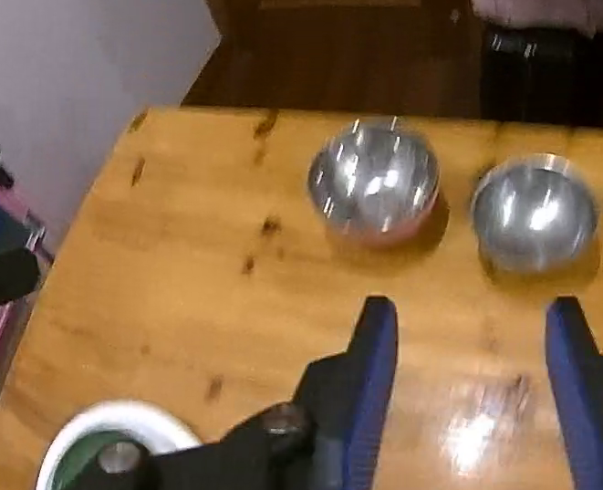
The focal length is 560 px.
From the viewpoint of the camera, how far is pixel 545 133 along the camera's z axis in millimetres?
549

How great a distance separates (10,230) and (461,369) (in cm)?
76.3

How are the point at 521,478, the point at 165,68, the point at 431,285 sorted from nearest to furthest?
the point at 521,478 < the point at 431,285 < the point at 165,68

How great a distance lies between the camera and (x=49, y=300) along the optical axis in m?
0.648

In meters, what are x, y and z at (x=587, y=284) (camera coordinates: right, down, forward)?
(0.251, 0.040, 0.449)

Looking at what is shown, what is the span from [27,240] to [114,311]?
0.401 metres

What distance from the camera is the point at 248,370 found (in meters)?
0.517

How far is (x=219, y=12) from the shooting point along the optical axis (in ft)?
5.783

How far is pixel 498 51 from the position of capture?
40.77 inches

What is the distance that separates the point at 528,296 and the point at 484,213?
0.276 ft

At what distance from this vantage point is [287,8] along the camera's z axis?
5.448 feet

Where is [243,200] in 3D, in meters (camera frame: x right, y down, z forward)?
(-0.067, -0.048, 0.629)

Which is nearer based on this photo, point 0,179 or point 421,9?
point 0,179

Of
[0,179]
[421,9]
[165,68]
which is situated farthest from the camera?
[165,68]

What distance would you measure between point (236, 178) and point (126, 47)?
101.6cm

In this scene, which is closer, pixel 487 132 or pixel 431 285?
pixel 431 285

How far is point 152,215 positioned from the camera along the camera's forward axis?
661mm

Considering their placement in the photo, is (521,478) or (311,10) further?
(311,10)

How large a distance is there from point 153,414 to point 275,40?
1.539 m

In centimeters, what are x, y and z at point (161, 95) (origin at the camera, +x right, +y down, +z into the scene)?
(-44.3, -43.2, 163.4)

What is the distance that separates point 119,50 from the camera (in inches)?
56.08

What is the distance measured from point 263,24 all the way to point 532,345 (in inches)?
62.05

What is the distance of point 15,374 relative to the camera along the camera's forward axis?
0.607 meters
